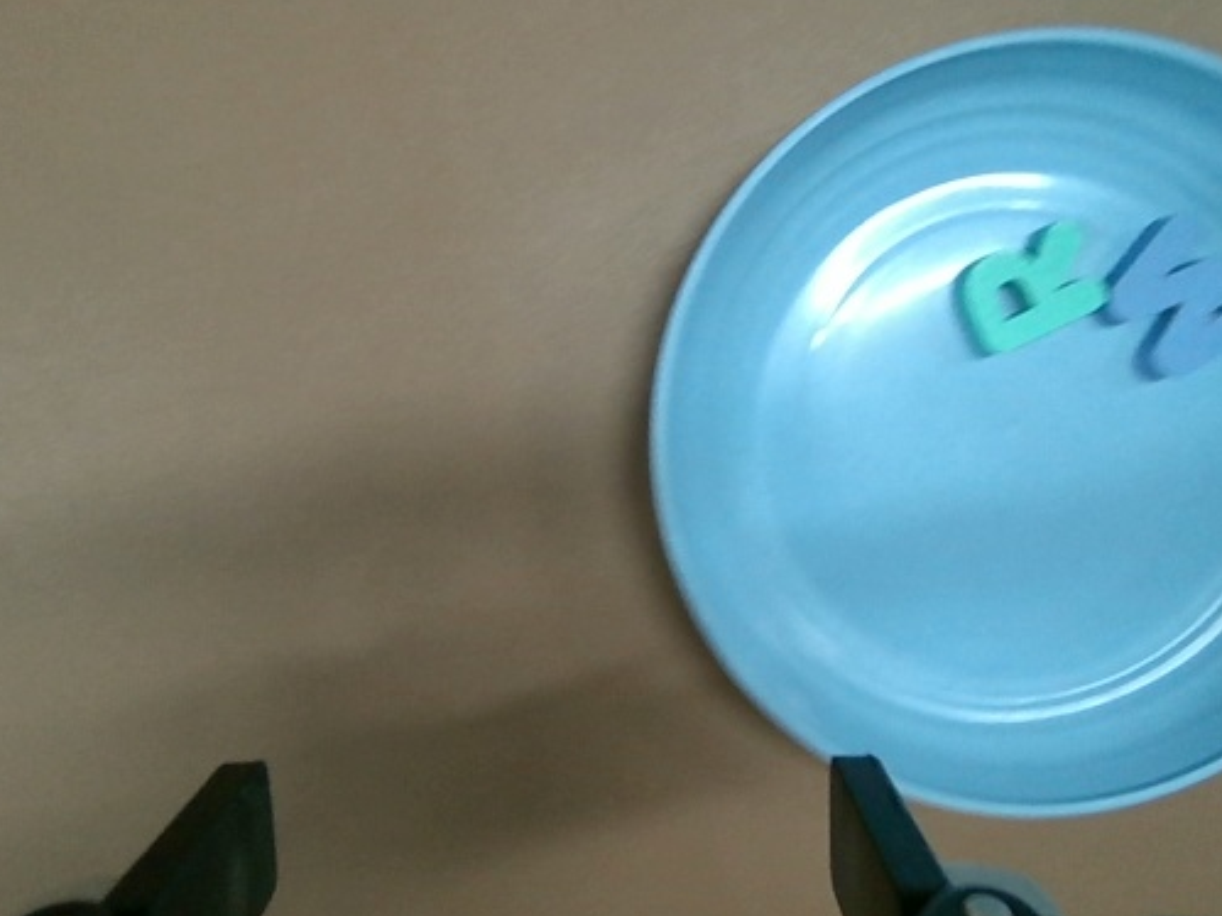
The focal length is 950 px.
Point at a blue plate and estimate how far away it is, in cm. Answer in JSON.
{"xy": [1027, 378], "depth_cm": 25.3}
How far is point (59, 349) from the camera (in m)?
0.261
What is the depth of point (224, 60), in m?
0.254
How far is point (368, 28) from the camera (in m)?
0.253
